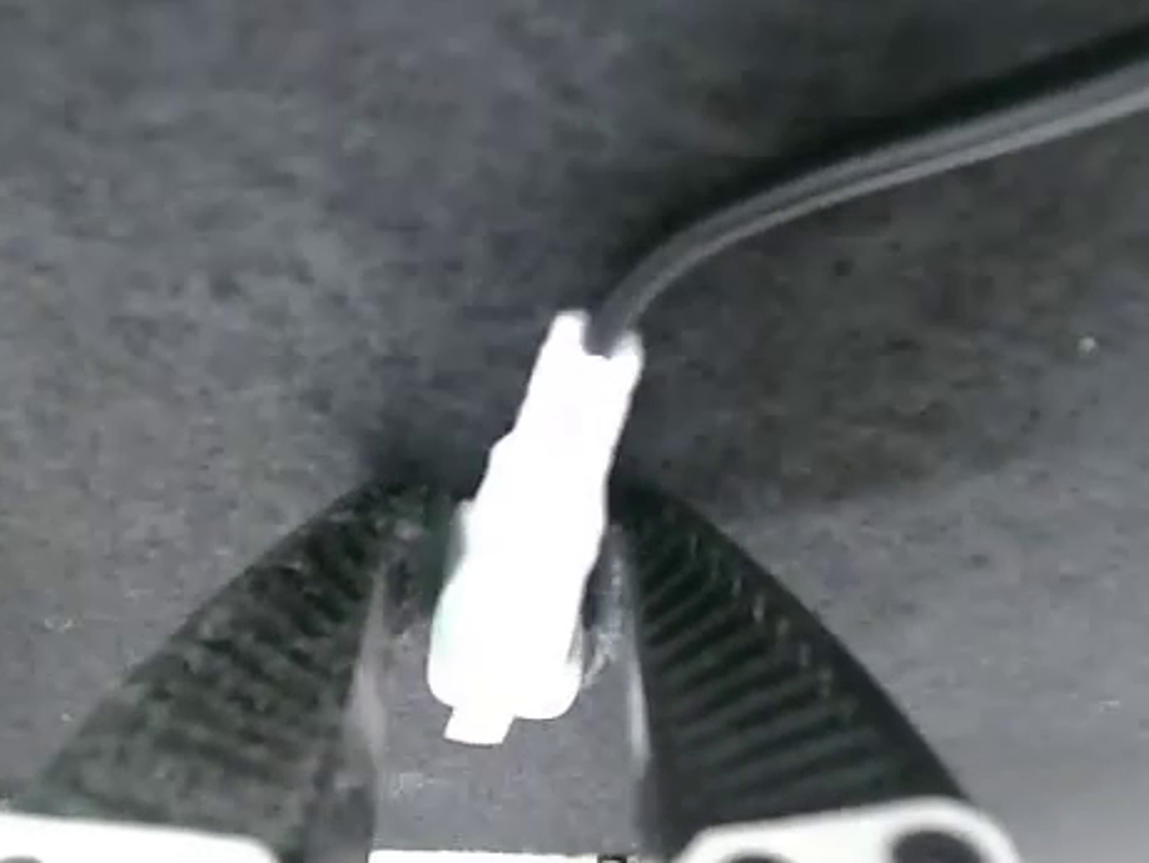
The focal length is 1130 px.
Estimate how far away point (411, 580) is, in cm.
11.9
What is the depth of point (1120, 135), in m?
0.081
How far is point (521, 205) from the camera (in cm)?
8.8
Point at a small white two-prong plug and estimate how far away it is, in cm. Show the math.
Location: (526, 543)
Edges: (458, 514), (600, 543)
Size in the image = √((600 - 458)² + (543 - 514)²) = 145 px
Real size ≈ 1.6 cm
Distance = focal length × real size / size in the image = 1130 × 1.6 / 145 = 12.5 cm
